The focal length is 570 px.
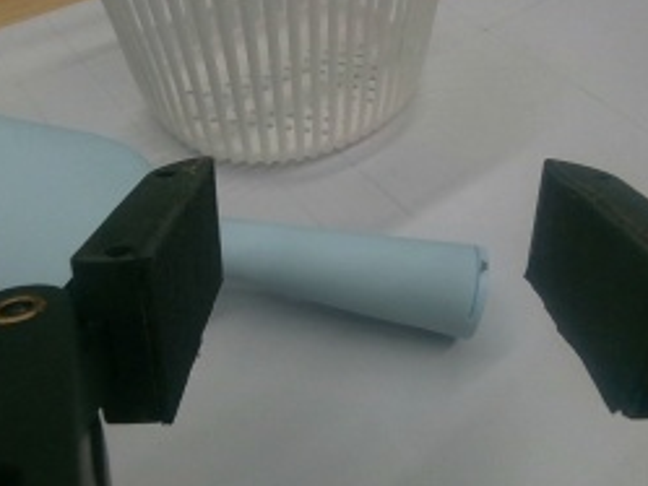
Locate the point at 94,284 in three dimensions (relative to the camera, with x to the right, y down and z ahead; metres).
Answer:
(-0.030, 0.005, 0.075)

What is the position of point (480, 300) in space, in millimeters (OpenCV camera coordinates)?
(47, 17, 169)

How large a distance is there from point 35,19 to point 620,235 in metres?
0.315

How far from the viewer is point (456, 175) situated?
0.231 meters

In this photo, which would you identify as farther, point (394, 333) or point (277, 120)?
point (277, 120)

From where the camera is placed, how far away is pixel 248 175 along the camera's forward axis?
0.231 metres

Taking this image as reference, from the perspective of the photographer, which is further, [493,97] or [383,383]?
[493,97]

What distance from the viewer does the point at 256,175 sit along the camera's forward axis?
9.09 inches

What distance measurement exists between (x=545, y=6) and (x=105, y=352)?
1.033 ft

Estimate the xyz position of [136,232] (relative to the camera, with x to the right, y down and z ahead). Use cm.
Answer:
(-2.6, -0.1, 8.1)

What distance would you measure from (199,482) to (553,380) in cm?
11.3

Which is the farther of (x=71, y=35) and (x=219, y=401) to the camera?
(x=71, y=35)

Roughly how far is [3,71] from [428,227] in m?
0.215

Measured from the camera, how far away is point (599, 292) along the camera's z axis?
88 mm

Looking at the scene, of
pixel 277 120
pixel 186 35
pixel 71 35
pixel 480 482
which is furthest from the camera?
pixel 71 35

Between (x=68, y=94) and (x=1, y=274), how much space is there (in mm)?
130

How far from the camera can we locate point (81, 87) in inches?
10.46

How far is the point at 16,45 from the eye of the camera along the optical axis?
0.934 ft

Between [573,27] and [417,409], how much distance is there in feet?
0.769

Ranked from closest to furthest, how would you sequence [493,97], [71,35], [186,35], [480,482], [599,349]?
[599,349]
[480,482]
[186,35]
[493,97]
[71,35]

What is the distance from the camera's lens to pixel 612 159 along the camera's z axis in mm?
237

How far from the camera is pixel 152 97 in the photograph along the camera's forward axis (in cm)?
22.4

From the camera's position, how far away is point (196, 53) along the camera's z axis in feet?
0.630
